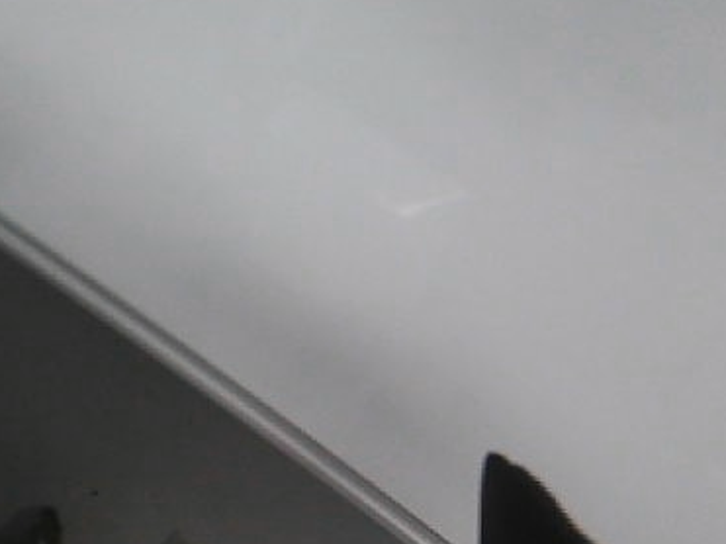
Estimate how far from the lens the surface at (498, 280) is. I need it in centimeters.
34.9 centimeters
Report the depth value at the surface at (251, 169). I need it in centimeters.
37.0 centimeters
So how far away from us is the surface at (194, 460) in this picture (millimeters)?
1113 millimeters
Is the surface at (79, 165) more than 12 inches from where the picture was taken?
yes
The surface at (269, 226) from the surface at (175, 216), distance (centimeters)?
4.6 centimeters
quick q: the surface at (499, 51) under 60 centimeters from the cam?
yes
